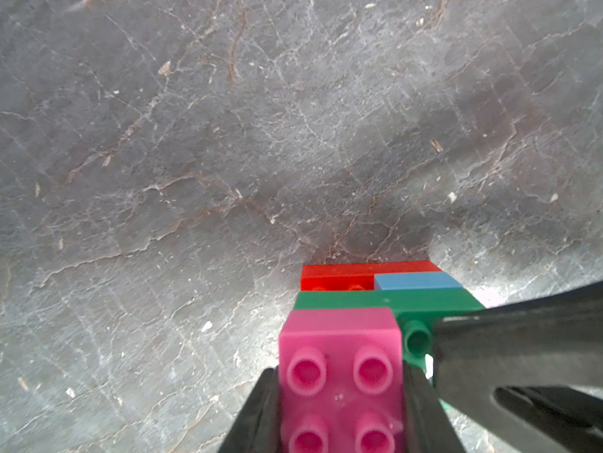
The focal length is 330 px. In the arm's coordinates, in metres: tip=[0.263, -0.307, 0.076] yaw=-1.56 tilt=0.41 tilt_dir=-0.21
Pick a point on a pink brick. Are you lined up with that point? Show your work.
Pink brick: at (338, 348)
Spot straight below the gripper: (338, 393)
Gap right in the image ≈ -0.001 m
Gap up in the image ≈ 0.019 m
Image right, in the arm's axes = (cos(yaw), sin(yaw)) = (cos(-1.56), sin(-1.56)) = (0.011, -1.000)
Image up, in the arm's axes = (-sin(yaw), cos(yaw)) = (1.000, 0.011)
Move = gap right × image right + gap up × image up = -0.001 × (0.011, -1.000) + 0.019 × (1.000, 0.011) = (0.019, 0.001) m
Target = tip + move = (0.263, -0.307) + (0.019, 0.001) = (0.282, -0.306) m
Length of the move = √(0.019² + 0.001²) = 0.019 m
Lined up (within 0.02 m)? 0.019 < 0.02, so yes
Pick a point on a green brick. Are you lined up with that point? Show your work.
Green brick: at (417, 307)
Spot straight below the gripper: (338, 393)
Gap right in the image ≈ 0.026 m
Gap up in the image ≈ 0.020 m
Image right, in the arm's axes = (cos(yaw), sin(yaw)) = (cos(-1.56), sin(-1.56)) = (0.011, -1.000)
Image up, in the arm's axes = (-sin(yaw), cos(yaw)) = (1.000, 0.011)
Move = gap right × image right + gap up × image up = 0.026 × (0.011, -1.000) + 0.020 × (1.000, 0.011) = (0.020, -0.026) m
Target = tip + move = (0.263, -0.307) + (0.020, -0.026) = (0.283, -0.333) m
Length of the move = √(0.020² + (-0.026)²) = 0.033 m
Lined up (within 0.02 m)? 0.033 ≥ 0.02, so no
